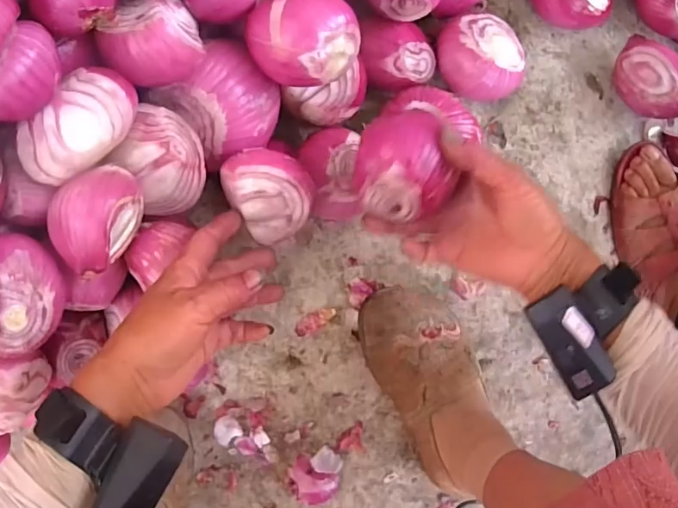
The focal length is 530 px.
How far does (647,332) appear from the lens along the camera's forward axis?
297 millimetres

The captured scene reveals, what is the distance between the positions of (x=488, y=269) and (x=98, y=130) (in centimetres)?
27.9

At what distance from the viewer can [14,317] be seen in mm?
311

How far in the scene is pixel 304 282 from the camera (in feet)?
1.608

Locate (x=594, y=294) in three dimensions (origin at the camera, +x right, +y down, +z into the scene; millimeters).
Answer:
(168, 22, 320)

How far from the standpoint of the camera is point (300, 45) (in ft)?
1.114

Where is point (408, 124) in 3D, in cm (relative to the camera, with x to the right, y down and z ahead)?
(4.4, -8.4, 33.4)

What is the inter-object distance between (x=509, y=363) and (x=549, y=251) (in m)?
0.221

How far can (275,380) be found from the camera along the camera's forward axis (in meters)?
0.498

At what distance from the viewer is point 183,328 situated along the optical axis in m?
0.297

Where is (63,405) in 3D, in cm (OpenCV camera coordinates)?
(-15.8, 8.1, 26.3)

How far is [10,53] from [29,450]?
0.235 m

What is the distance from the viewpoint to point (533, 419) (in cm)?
52.7

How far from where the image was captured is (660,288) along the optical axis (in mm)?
467

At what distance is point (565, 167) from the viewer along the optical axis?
1.638 ft
